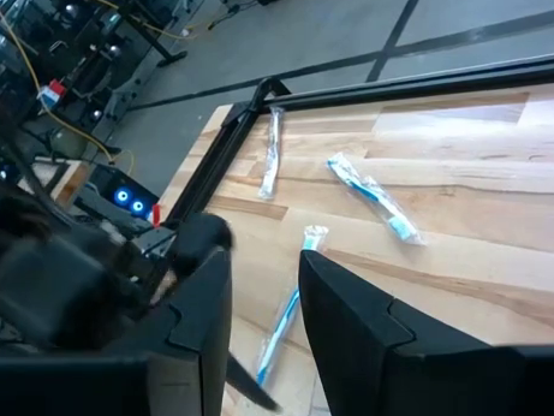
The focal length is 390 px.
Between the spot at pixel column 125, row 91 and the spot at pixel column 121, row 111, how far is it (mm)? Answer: 237 mm
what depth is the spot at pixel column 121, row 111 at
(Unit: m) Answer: 4.643 m
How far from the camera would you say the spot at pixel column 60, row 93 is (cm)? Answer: 341.5 cm
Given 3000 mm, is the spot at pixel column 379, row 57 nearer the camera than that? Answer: yes
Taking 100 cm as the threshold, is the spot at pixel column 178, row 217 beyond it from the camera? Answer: no
